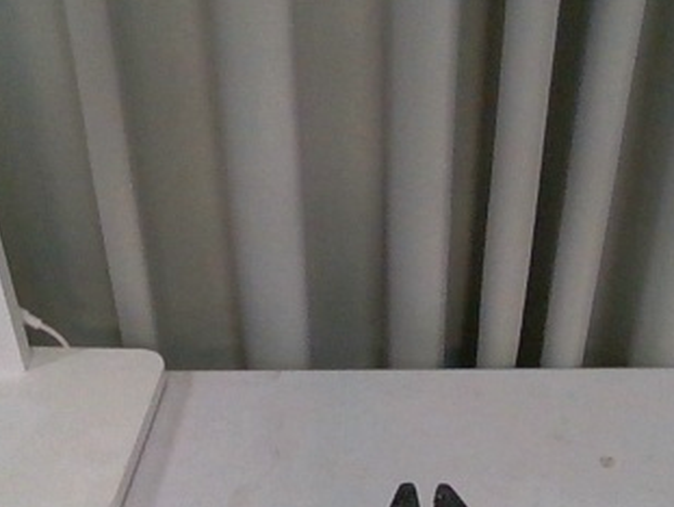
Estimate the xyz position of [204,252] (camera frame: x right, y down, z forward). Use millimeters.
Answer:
(-90, 0, 593)

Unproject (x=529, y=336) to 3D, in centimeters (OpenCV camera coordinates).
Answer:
(13.6, 6.0, 60.8)

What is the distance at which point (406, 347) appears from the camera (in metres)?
0.604

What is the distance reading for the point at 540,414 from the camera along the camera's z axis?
537 mm

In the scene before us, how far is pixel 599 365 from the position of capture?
62.1 cm

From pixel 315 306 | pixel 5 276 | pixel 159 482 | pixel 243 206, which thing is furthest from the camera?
pixel 315 306

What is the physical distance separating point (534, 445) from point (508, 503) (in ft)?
0.184

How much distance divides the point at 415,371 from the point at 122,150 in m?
0.240

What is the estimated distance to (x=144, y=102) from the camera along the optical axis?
1.790ft

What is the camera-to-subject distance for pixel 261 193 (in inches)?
21.81

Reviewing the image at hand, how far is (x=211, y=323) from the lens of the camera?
2.034 ft

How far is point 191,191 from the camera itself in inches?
22.54

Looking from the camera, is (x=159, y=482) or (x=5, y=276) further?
(x=5, y=276)

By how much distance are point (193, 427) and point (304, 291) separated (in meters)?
0.122

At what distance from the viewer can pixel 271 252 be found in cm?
57.3

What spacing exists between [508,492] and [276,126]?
0.256 m

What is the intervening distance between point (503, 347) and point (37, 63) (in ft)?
1.157

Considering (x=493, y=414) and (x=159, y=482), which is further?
(x=493, y=414)

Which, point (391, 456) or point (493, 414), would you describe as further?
point (493, 414)

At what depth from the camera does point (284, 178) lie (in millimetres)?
548

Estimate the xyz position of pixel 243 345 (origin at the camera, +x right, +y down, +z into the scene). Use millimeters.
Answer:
(-68, 68, 628)

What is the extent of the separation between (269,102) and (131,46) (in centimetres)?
9.1

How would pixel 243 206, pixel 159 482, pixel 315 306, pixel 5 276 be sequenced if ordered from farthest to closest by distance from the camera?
pixel 315 306
pixel 243 206
pixel 5 276
pixel 159 482
